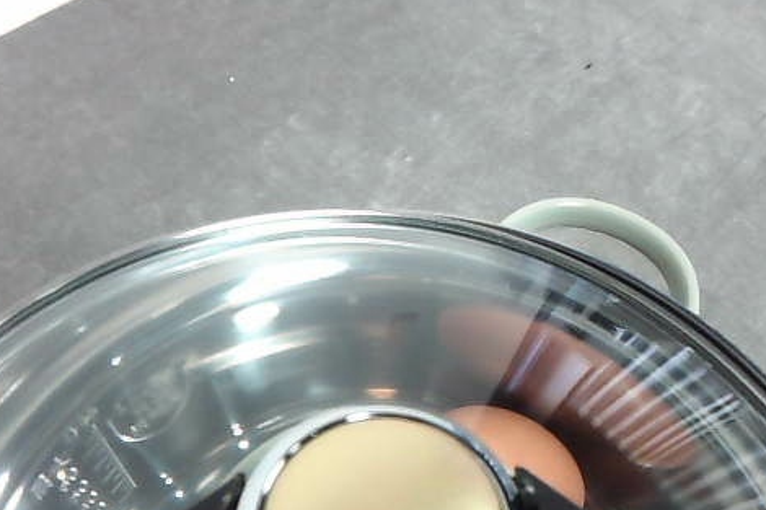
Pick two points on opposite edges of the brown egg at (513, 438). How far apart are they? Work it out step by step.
Actual size ≈ 4.4 cm
Opposite edges: (460, 409), (582, 477)
Apparent size = √((582 − 460)² + (477 − 409)²) = 140 px
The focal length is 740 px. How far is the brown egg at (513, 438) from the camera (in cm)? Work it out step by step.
Distance from the camera = focal length × actual size ÷ apparent size = 740 × 4.4 ÷ 140 = 23.3 cm
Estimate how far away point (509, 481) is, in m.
0.12
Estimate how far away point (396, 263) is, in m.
0.22
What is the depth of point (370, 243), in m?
0.22
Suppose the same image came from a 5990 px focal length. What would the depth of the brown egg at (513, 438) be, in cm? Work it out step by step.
Distance from the camera = focal length × actual size ÷ apparent size = 5990 × 4.4 ÷ 140 = 188.3 cm
